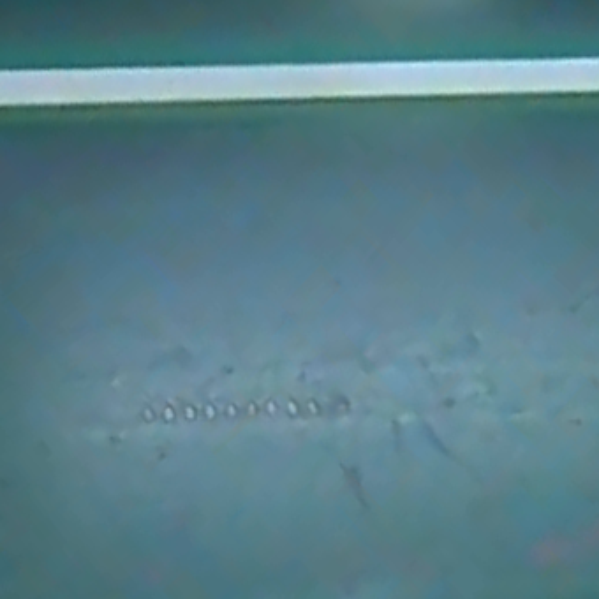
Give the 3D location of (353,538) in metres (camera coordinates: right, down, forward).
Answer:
(0.033, 0.144, 0.720)

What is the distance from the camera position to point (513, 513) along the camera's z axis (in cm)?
74.0

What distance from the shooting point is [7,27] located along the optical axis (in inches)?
47.98

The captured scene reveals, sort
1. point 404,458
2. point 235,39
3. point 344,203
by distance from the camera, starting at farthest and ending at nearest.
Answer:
point 235,39 > point 344,203 > point 404,458

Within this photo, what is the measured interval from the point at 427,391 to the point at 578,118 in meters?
0.356

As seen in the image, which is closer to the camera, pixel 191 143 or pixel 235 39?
pixel 191 143

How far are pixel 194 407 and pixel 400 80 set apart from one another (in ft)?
1.262

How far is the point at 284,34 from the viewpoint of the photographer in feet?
4.539

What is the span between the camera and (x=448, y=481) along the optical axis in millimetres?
745

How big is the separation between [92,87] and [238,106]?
12.5cm

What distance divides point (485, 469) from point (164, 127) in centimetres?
39.2

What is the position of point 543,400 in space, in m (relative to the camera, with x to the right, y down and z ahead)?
(0.165, 0.068, 0.786)

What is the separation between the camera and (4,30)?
3.995ft

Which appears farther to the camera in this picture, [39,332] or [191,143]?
[191,143]

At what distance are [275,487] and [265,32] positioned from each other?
0.773 m

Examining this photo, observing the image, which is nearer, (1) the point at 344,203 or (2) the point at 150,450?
(2) the point at 150,450

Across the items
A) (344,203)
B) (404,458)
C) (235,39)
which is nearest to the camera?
(404,458)

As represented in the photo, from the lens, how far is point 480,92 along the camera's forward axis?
1015mm

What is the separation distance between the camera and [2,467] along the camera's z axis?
744mm

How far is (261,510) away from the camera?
0.727 meters

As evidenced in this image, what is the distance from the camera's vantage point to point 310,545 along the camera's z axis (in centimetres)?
71.6

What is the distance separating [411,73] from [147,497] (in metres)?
0.472

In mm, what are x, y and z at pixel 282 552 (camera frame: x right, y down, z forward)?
(-10, 151, 713)
